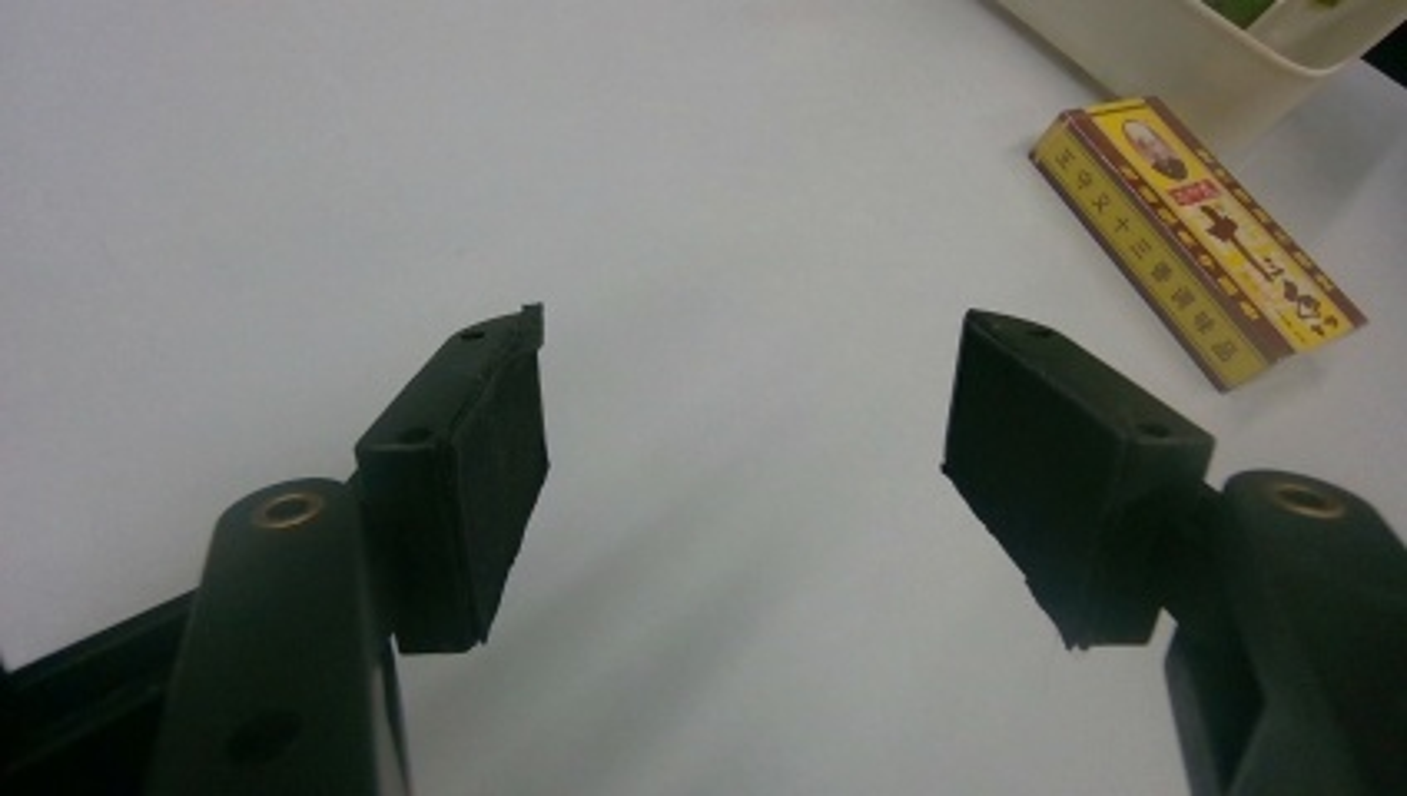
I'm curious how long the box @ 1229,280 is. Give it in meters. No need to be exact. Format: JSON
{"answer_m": 0.12}
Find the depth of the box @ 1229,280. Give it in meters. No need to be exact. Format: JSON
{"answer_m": 0.25}
